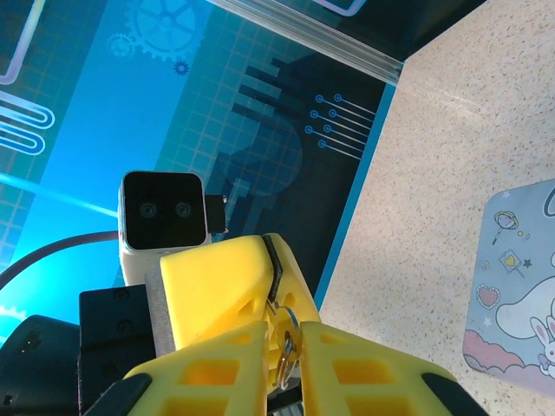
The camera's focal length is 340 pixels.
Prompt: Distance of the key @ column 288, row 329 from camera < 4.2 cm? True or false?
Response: False.

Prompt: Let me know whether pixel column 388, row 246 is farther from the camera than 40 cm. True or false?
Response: True.

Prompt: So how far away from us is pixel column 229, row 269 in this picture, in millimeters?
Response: 99

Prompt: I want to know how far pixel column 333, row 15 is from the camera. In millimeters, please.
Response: 677

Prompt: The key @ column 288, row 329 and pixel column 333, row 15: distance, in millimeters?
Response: 728

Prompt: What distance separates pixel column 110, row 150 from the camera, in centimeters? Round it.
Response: 67

